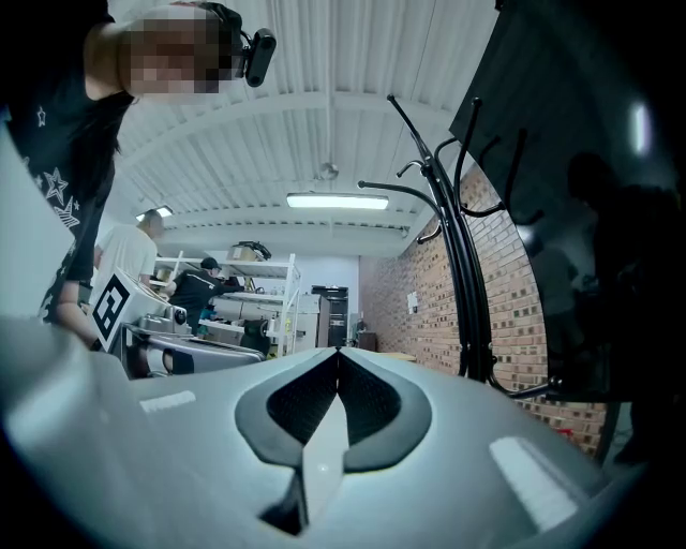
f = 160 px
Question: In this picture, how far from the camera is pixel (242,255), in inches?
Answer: approximately 74 inches

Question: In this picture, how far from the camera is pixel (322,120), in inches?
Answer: approximately 46 inches

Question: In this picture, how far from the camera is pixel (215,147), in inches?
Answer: approximately 49 inches

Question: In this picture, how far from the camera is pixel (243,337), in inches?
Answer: approximately 52 inches

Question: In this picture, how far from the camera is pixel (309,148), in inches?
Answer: approximately 56 inches

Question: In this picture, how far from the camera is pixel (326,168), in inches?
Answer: approximately 52 inches

